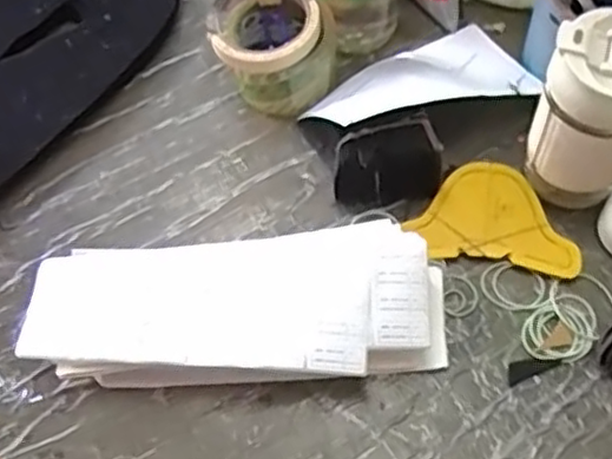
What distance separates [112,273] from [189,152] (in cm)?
14.0

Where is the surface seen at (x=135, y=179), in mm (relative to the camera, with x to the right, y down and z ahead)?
(-147, -43, 665)

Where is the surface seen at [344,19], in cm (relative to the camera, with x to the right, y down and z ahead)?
(3.6, -19.6, 71.7)

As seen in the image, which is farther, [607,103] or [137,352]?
[137,352]

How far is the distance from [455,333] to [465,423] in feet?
0.229

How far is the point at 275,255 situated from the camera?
1.884 ft

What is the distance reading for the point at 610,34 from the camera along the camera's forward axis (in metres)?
0.514

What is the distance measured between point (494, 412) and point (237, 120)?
1.100ft

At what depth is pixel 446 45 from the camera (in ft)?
2.315

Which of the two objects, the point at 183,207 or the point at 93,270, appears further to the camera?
the point at 183,207

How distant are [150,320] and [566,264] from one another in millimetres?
320

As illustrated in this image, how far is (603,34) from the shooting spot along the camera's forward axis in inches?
20.26

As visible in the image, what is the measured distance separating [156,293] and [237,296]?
0.063 m

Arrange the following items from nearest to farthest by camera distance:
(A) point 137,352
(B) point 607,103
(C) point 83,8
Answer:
(B) point 607,103
(A) point 137,352
(C) point 83,8

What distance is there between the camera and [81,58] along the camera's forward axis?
70.5 centimetres

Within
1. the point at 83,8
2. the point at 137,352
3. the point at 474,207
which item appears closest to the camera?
the point at 137,352

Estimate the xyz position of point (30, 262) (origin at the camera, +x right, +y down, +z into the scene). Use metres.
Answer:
(-0.225, 0.027, 0.630)

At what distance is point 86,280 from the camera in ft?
1.919

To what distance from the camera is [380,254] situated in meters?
0.567

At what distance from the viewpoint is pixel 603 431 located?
1.759ft

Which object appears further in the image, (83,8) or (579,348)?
(83,8)

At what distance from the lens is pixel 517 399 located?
1.816 ft

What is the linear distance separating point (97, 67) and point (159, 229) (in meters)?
0.171
